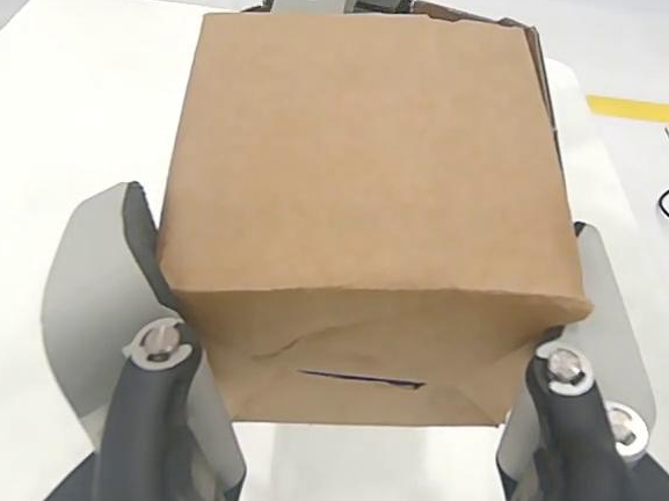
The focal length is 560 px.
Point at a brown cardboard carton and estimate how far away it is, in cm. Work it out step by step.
Location: (366, 242)
Endpoints: (162, 215), (570, 224)
Apparent size = sqrt((570 - 162)**2 + (224 - 215)**2) = 408 px
Physical size ~ 7.7 cm
Depth = focal length * physical size / apparent size = 560 * 7.7 / 408 = 10.6 cm
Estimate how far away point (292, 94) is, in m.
0.118
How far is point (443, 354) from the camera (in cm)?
11.6
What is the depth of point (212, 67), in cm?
12.3
